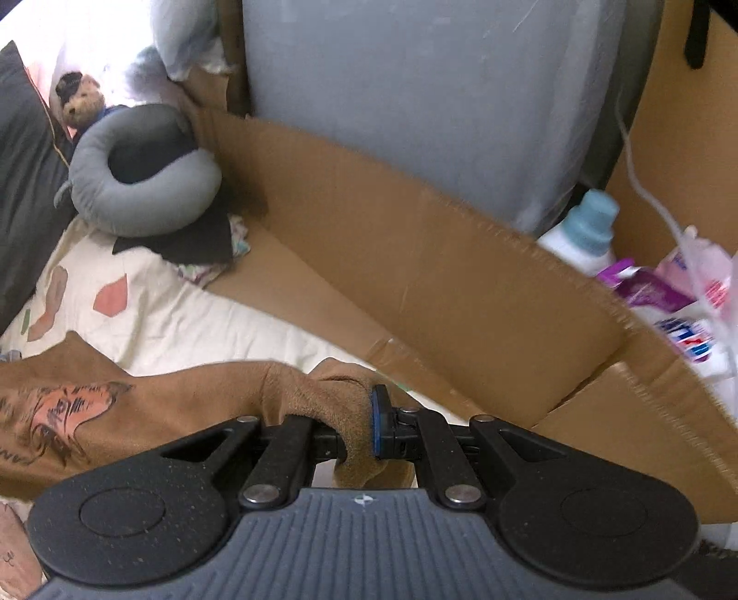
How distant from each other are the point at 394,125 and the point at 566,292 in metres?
0.213

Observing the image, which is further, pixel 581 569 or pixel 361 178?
pixel 361 178

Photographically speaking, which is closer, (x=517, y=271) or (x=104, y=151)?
(x=517, y=271)

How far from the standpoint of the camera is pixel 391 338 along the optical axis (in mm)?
441

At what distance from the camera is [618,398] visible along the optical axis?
0.185 meters

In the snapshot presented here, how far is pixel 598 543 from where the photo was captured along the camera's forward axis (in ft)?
0.118

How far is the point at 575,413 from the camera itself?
0.236 metres

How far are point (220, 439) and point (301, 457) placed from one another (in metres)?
0.024

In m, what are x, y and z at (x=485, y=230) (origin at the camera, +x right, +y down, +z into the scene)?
(0.090, -0.062, 0.249)

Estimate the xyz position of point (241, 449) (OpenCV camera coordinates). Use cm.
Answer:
(-2.9, 3.2, 7.2)

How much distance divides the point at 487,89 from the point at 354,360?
0.313 m

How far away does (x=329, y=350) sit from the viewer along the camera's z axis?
0.405m

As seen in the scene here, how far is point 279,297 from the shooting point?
19.03 inches

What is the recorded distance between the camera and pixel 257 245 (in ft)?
1.802

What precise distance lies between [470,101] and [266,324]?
1.120ft

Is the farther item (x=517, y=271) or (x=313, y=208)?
(x=313, y=208)

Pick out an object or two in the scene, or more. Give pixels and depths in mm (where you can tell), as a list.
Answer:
- grey neck pillow (139, 185): 409 mm
- small plush toy (81, 102)

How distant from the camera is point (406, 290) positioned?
37.0 cm
